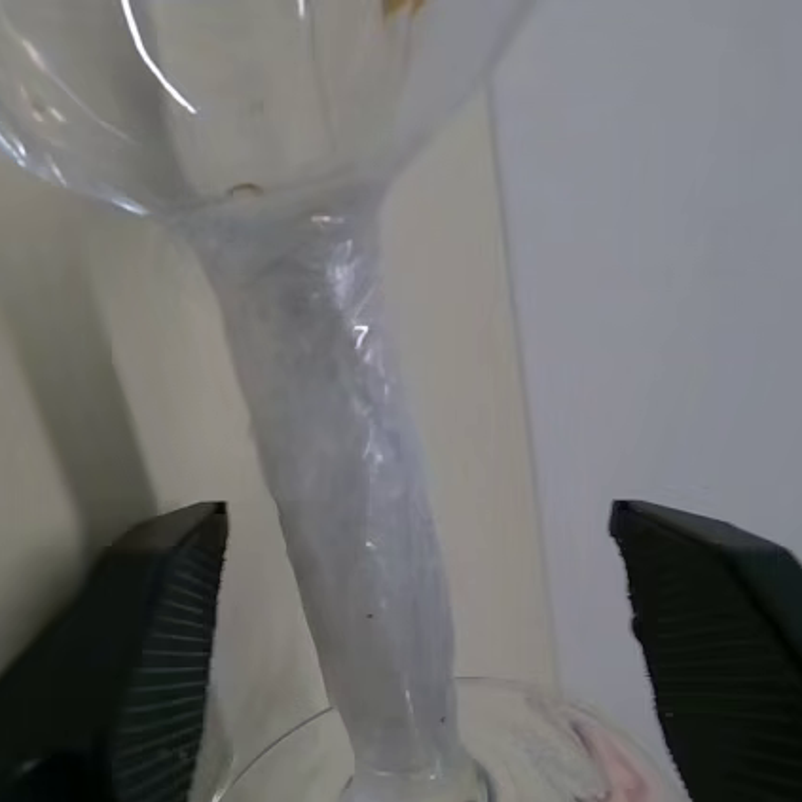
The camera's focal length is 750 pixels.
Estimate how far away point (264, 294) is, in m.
0.089
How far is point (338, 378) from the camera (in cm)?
8.5
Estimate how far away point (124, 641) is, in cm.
6.8
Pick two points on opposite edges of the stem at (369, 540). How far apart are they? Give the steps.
True size ≈ 2.0 cm
Edges: (288, 556), (433, 528)
Size in pixels = √((433 - 288)² + (556 - 528)²) = 148 px
